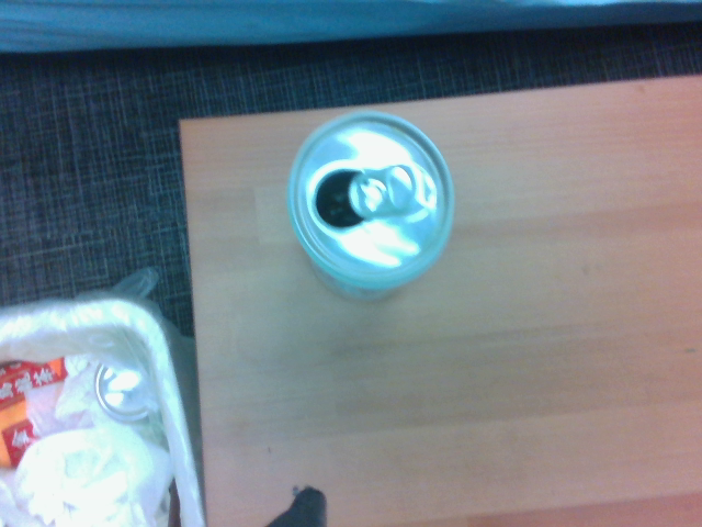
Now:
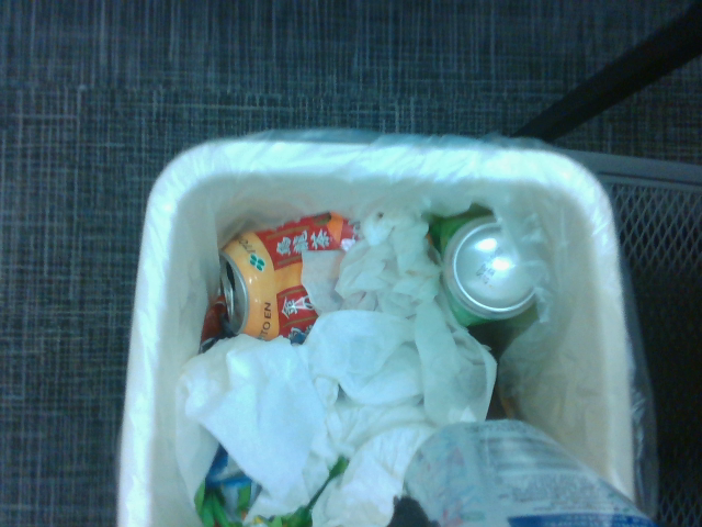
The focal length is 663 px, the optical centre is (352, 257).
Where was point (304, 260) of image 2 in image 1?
[28, 398]
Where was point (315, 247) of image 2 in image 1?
[39, 383]
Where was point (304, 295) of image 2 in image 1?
[30, 425]
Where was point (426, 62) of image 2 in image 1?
hidden
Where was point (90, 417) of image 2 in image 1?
out of view
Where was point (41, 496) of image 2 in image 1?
out of view
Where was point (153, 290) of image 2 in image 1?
out of view
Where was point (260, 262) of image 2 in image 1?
out of view
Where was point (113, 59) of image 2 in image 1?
out of view
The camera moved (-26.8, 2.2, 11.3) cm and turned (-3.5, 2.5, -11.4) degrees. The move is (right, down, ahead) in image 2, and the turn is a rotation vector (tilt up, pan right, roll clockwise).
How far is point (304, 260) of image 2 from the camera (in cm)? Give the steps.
Match in image 1: (28, 398)
Lens distortion: small
Corrected for the turn = (28, 398) rotated by (3.5, -2.5, 11.4) degrees = (-24, 289)
Disparity in x = -24 − 304 = -328 px
Pixels from centre = -24 − 352 = -376 px
Depth = (focal length × move right − pixels from centre × move ahead) / disparity = (663 × (-26.8) − (-376) × 11.3) / (-328) = (-17768.4 − (-4248.8)) / (-328) = -13519.6 / (-328) = 41.2 cm
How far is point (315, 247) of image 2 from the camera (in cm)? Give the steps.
Match in image 1: (39, 383)
Lens distortion: small
Corrected for the turn = (39, 383) rotated by (3.5, -2.5, 11.4) degrees = (-10, 276)
Disparity in x = -10 − 315 = -325 px
Pixels from centre = -10 − 352 = -362 px
Depth = (focal length × move right − pixels from centre × move ahead) / disparity = (663 × (-26.8) − (-362) × 11.3) / (-325) = (-17768.4 − (-4090.6)) / (-325) = -13677.8 / (-325) = 42.1 cm
